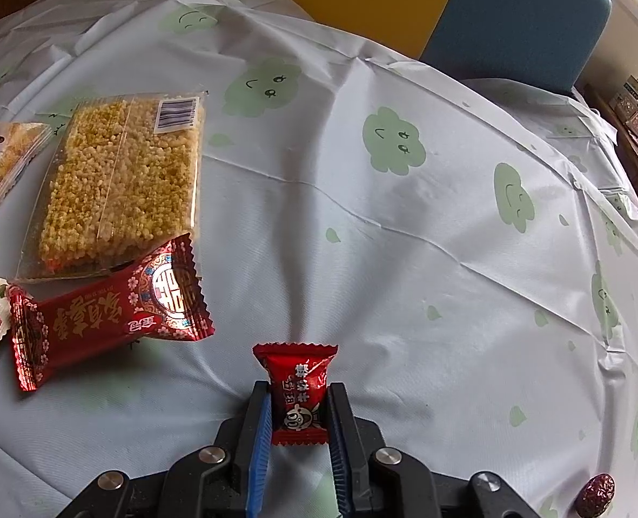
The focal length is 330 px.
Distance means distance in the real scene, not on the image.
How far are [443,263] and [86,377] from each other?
0.545 feet

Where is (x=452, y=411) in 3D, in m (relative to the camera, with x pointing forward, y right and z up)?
(0.123, 0.059, -0.063)

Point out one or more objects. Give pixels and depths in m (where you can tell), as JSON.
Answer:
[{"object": "red bar", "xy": [111, 313], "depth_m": 0.089}, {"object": "rice-crisp pack", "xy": [121, 186], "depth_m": 0.112}, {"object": "dark red date", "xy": [595, 495]}, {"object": "small red candy", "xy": [300, 394], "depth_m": 0.103}]

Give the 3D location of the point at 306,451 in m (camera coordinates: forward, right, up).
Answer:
(0.102, -0.004, -0.067)

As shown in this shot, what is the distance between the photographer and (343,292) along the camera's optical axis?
0.136 meters

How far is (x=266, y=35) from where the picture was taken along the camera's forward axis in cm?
22.0

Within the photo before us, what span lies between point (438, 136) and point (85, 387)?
248 mm

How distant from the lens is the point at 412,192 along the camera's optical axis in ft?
0.581

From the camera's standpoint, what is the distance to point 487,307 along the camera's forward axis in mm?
155

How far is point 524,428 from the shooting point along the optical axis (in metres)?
0.128

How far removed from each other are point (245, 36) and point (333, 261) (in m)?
0.204

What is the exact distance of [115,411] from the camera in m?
0.090

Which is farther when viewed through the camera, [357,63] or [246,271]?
[357,63]

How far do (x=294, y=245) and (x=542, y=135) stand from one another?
0.631 m

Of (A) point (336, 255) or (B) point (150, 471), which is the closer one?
(B) point (150, 471)

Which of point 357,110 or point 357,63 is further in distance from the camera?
point 357,63

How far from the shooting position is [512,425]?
127 millimetres

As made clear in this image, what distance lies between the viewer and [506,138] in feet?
0.816
